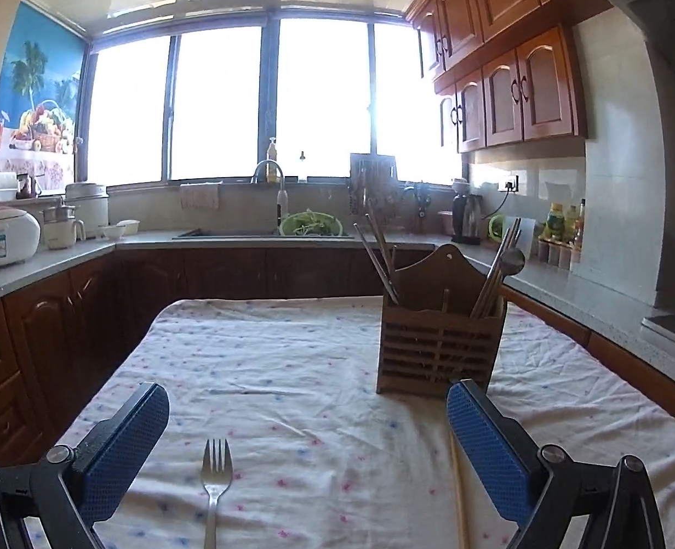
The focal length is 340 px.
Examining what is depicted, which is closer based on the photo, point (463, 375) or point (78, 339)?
point (463, 375)

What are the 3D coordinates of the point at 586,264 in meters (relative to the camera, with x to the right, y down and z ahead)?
(0.830, -0.040, 0.899)

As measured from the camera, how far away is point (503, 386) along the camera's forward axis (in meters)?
0.419

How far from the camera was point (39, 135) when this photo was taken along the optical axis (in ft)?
4.164

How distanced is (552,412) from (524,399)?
0.047 metres

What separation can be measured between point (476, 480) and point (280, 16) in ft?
8.139

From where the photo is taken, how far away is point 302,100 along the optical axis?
1.945m

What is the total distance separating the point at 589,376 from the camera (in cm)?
41.5

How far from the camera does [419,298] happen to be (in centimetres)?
43.1

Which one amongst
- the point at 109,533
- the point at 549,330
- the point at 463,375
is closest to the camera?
the point at 109,533

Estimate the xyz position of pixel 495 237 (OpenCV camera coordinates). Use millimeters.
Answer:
(601, -143, 1181)

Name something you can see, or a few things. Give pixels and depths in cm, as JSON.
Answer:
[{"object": "fork", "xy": [211, 517], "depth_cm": 20.0}, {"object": "tablecloth", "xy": [321, 364], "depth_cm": 47.9}, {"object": "wooden chopstick", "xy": [461, 517], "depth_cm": 21.1}]

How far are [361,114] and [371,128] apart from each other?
0.375 ft

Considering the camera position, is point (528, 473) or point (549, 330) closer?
point (528, 473)

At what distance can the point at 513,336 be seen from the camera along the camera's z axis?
0.587m

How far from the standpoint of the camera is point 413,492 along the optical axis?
0.246m

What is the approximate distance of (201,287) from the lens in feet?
4.510

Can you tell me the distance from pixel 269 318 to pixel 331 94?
1.819 meters
